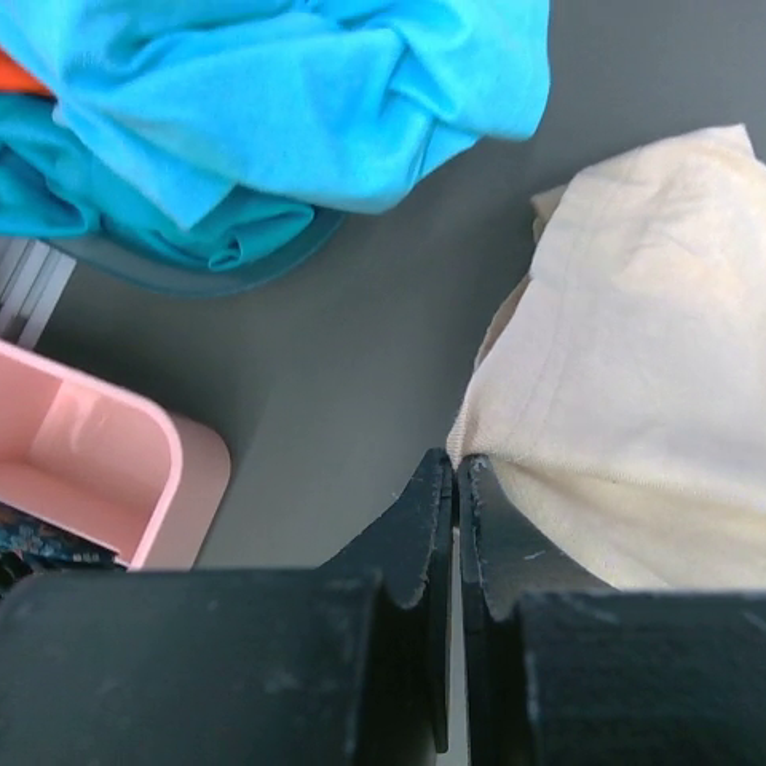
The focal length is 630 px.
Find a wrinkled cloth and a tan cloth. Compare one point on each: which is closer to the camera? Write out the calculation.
Wrinkled cloth: pixel (319, 102), depth ≈ 21.7 cm
Tan cloth: pixel (698, 402), depth ≈ 29.8 cm
Compare the depths: 21.7 < 29.8
Closer to the camera: wrinkled cloth
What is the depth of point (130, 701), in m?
0.03
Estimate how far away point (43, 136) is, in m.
0.23
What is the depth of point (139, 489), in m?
0.33
